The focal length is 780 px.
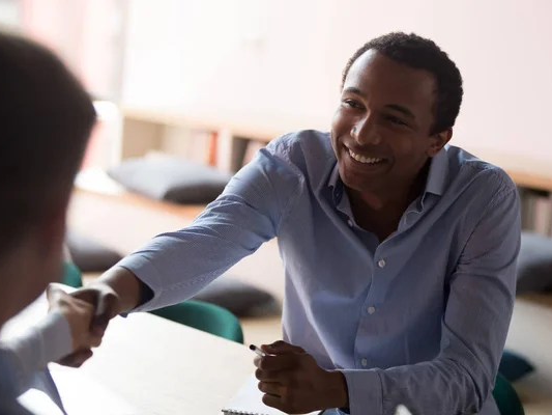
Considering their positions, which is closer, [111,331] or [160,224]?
[111,331]

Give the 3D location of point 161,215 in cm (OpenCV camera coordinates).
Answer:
(-56, 4, 382)

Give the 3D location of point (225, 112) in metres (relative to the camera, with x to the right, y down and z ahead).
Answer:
(-0.29, -0.53, 4.40)

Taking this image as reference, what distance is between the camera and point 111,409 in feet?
4.57

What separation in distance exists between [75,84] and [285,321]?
1246 millimetres

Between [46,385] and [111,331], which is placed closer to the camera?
[46,385]

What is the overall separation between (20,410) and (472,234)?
1175mm

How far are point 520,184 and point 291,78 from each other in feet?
5.28

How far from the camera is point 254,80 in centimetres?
441

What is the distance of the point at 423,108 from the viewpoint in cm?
157

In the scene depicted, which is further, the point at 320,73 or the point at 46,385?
the point at 320,73

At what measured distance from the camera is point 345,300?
64.2 inches

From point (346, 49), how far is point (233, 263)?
2592 millimetres

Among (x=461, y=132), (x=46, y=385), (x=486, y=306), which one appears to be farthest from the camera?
(x=461, y=132)

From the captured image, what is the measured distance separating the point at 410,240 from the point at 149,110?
3.08 m

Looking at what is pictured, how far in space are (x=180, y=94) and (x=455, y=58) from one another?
1825 millimetres

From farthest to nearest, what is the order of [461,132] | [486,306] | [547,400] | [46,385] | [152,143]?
[152,143] > [461,132] > [547,400] > [486,306] > [46,385]

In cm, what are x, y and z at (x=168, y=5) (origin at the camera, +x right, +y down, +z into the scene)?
(-65, -122, 472)

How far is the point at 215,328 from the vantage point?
83.9 inches

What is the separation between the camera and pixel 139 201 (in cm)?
394

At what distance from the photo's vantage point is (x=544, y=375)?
2687 millimetres

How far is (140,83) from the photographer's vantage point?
4.98m

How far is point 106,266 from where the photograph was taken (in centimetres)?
365
